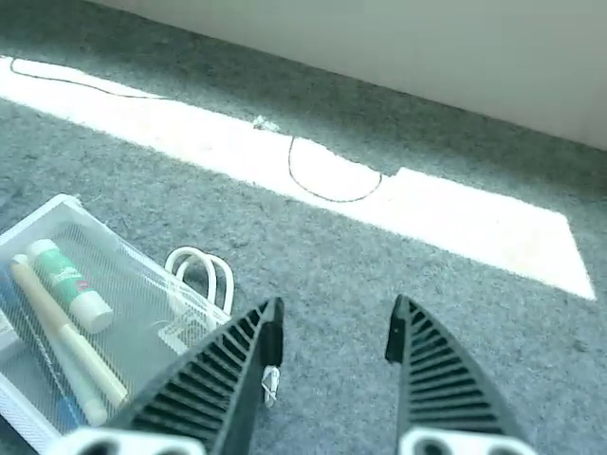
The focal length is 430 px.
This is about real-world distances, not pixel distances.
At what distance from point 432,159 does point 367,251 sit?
148mm

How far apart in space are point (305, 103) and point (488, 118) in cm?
22.1

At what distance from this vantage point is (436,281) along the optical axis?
362 millimetres

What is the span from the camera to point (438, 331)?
104 millimetres

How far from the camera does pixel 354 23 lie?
473mm

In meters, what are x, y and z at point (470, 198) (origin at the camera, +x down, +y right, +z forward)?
(-0.029, 0.157, 0.429)

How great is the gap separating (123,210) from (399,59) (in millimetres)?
340

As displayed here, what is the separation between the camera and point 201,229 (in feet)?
1.178

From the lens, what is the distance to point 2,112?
0.407m

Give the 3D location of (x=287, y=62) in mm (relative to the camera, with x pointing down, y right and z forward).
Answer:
(-202, -32, 521)

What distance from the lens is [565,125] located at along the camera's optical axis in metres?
0.500

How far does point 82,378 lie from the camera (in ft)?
0.864

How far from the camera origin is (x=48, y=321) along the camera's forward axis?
0.928ft

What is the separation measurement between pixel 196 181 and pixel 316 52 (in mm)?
234

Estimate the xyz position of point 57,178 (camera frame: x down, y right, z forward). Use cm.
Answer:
(-4.2, -22.1, 36.9)

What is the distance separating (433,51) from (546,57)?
0.115 metres

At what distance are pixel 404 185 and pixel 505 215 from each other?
10.3 cm

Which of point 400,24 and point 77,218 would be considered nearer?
point 77,218

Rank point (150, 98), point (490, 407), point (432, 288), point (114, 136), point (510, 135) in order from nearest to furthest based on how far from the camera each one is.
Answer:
point (490, 407) < point (432, 288) < point (114, 136) < point (150, 98) < point (510, 135)

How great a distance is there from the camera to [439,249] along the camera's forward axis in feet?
1.256

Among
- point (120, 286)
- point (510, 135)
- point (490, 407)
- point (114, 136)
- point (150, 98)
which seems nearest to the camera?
point (490, 407)

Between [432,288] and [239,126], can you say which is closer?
[432,288]

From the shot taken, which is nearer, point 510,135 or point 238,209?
point 238,209
